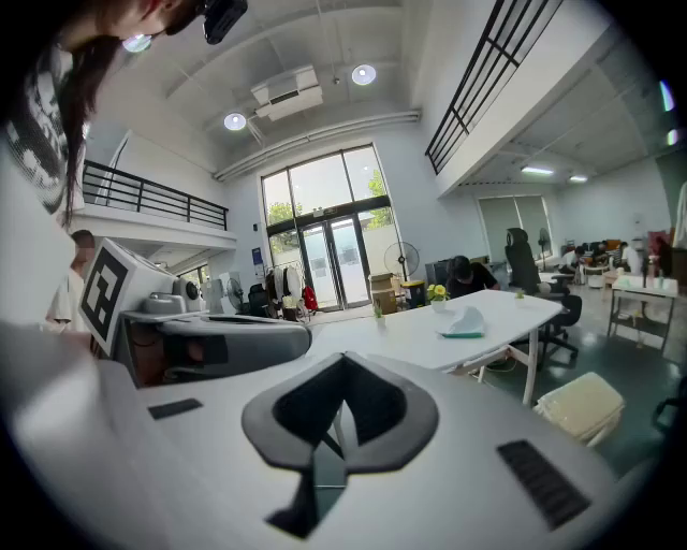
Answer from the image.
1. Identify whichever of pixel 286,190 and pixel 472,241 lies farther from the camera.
Probably pixel 286,190.
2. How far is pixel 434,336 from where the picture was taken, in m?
The camera is 0.58 meters from pixel 434,336.
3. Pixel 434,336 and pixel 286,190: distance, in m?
Approximately 4.88 meters.
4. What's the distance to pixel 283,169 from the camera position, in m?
I'd say 4.19 meters.
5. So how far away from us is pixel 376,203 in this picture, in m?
3.90 meters, roughly.
